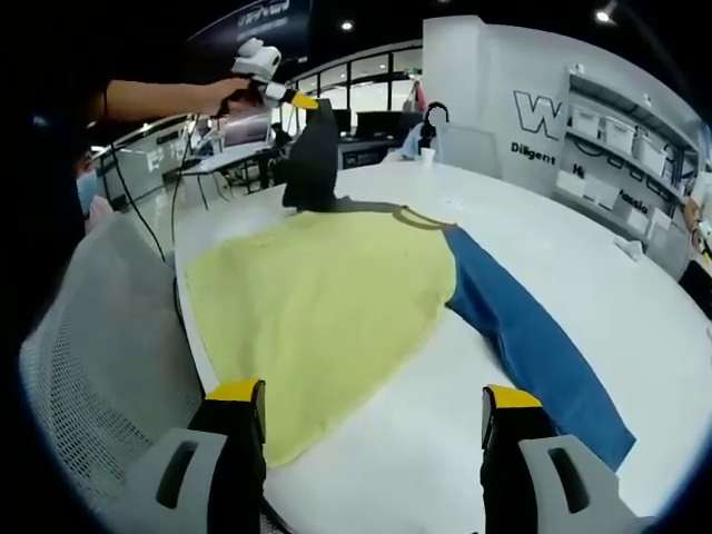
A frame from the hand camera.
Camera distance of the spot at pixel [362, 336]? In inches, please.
9 inches

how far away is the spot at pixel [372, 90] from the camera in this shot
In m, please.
3.20 meters

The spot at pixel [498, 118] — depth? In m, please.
1.85 meters

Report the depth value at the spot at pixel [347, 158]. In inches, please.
84 inches

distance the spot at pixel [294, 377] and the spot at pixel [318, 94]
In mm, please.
5674 millimeters

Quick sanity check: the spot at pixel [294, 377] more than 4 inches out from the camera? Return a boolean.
True

